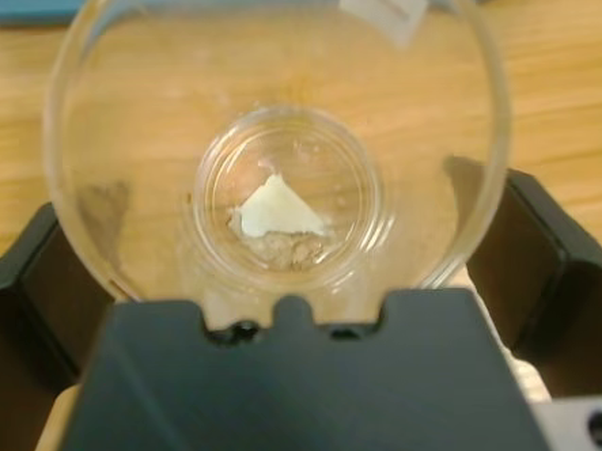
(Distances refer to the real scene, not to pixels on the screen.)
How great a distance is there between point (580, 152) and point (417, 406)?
14.2cm

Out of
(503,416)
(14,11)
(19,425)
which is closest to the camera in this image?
(503,416)

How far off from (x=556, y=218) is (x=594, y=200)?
0.083 metres

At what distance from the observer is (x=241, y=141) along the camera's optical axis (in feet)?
0.448

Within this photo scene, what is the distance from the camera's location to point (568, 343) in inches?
3.00

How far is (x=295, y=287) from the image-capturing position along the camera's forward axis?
5.34 inches

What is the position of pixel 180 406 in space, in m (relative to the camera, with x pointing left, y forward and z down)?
(0.013, 0.044, 0.020)

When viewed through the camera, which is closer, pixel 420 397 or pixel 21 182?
pixel 420 397

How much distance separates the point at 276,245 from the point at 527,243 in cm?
7.6

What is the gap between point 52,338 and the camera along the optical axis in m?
0.076

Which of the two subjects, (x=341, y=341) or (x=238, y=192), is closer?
(x=341, y=341)

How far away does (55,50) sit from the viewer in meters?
0.147

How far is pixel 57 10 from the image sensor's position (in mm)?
138

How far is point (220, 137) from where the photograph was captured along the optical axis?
130mm

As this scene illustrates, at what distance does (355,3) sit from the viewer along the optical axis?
0.082 meters

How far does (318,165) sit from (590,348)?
9.1cm

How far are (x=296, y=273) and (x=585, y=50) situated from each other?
0.135 metres

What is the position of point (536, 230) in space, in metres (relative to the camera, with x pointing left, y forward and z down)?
(-0.046, 0.080, 0.001)

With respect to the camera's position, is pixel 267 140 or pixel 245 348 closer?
pixel 245 348

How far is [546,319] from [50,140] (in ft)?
0.308

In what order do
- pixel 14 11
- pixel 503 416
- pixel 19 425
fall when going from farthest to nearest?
pixel 14 11
pixel 19 425
pixel 503 416

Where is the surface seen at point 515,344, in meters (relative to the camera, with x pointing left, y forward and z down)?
(-0.044, 0.085, 0.024)

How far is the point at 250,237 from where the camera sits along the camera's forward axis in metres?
0.137
